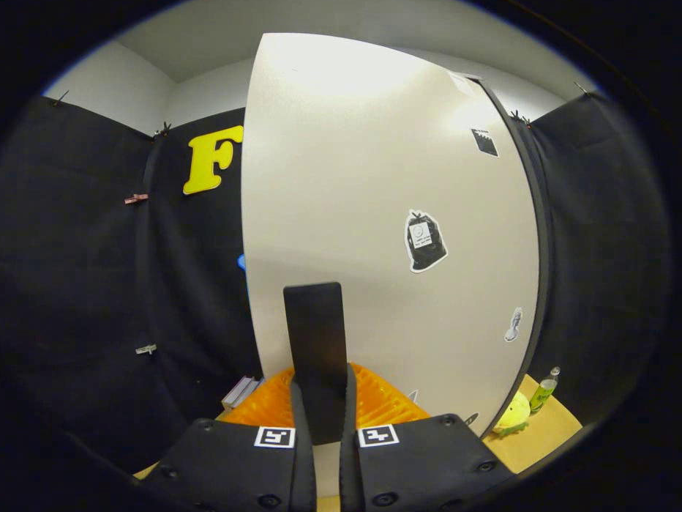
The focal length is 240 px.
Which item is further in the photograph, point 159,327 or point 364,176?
point 159,327

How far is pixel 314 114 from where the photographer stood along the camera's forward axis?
162 mm

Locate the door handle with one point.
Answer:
(315,355)

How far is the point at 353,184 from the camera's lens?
0.564 ft

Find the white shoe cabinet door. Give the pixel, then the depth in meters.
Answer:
(365, 209), 0.174 meters

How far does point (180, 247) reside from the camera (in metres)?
0.745

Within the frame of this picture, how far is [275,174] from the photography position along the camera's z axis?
0.514ft

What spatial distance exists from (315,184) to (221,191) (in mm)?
783

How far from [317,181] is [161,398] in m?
1.072

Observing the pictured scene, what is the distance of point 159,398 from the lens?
573 mm

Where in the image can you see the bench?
[541,428]

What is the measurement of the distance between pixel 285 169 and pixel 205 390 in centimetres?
100.8

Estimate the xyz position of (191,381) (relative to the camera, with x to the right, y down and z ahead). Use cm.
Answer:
(-58.8, 57.0, 69.1)

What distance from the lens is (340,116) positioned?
0.551ft

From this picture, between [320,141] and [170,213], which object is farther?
[170,213]

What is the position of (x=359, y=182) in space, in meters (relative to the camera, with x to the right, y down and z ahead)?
(0.015, -0.063, 0.173)

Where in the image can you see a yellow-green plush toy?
(514,414)

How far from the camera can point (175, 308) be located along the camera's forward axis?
0.723m

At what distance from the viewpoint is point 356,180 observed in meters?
0.172

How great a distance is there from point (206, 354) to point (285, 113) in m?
0.925

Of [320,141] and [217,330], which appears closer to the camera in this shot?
[320,141]

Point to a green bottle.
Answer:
[544, 391]
